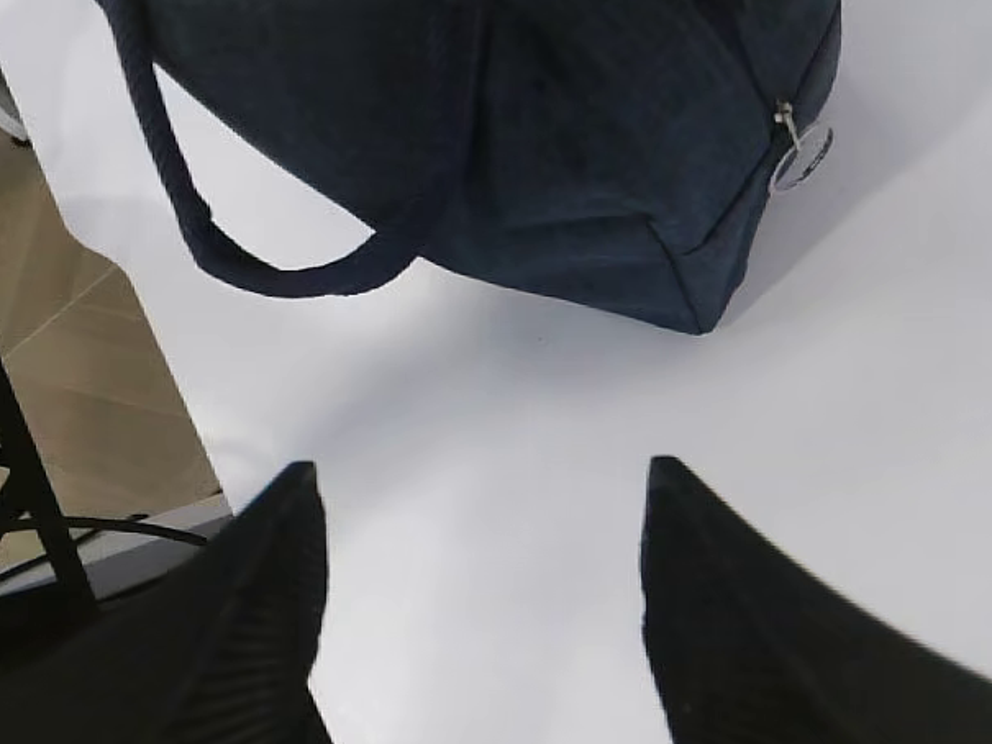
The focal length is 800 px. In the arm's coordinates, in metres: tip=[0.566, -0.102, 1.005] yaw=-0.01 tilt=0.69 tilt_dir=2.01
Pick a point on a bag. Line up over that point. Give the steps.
Bag: pixel (574, 141)
Where the gripper would land: (652, 500)
Error right in the picture ≈ -0.001 m
Error up in the picture ≈ 0.097 m
Picture right, in the arm's axes = (cos(yaw), sin(yaw)) = (cos(-0.01), sin(-0.01)) = (1.000, -0.010)
Picture up, in the arm's axes = (-sin(yaw), cos(yaw)) = (0.010, 1.000)
Move = error right * picture right + error up * picture up = -0.001 * (1.000, -0.010) + 0.097 * (0.010, 1.000) = (0.000, 0.097) m
Target = tip + move = (0.566, -0.102) + (0.000, 0.097) = (0.566, -0.005) m
Distance to move = sqrt(0.000^2 + 0.097^2) = 0.097 m
Lined up already (within 0.02 m)? 0.097 >= 0.02, so no
